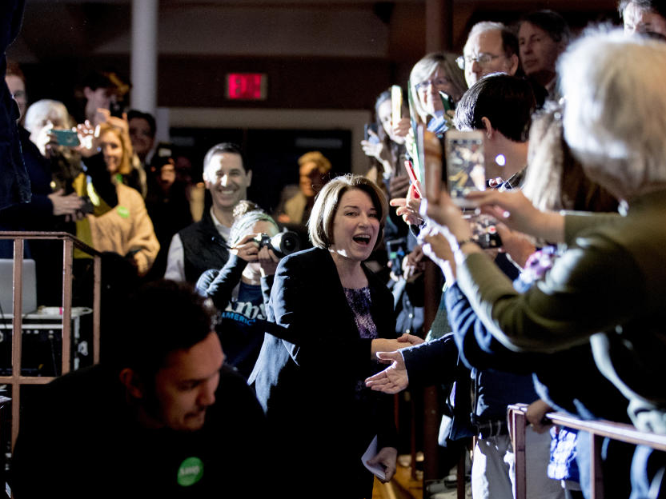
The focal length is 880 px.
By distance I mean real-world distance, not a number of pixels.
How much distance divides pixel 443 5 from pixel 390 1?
377cm

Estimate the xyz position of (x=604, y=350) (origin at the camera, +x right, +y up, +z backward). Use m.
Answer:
(0.48, -0.18, -1.53)

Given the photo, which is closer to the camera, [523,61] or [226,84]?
[523,61]

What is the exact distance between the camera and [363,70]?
9267 mm

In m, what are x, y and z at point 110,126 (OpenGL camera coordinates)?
(-1.23, 0.68, -4.86)

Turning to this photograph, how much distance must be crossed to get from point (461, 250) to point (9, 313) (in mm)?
2955

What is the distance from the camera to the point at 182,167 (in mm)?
5383

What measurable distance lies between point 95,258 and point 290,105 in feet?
18.5

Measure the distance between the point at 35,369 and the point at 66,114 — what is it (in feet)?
4.86

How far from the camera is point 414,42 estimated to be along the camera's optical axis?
8.81m

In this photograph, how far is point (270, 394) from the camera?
2808mm

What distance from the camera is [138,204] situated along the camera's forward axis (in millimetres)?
4781

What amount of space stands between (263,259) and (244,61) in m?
6.27

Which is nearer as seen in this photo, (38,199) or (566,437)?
(566,437)

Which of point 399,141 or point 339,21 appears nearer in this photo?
point 399,141

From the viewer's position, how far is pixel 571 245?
1625 mm

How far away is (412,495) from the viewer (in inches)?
165

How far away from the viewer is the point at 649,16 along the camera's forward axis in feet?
10.2

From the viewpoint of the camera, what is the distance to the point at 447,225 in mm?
1676

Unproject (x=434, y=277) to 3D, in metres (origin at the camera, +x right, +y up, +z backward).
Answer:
(0.47, -0.13, -4.06)

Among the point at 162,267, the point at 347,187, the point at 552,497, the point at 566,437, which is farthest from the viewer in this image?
the point at 162,267

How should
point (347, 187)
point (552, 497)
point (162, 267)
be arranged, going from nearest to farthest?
point (552, 497) → point (347, 187) → point (162, 267)

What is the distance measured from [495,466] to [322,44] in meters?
7.21
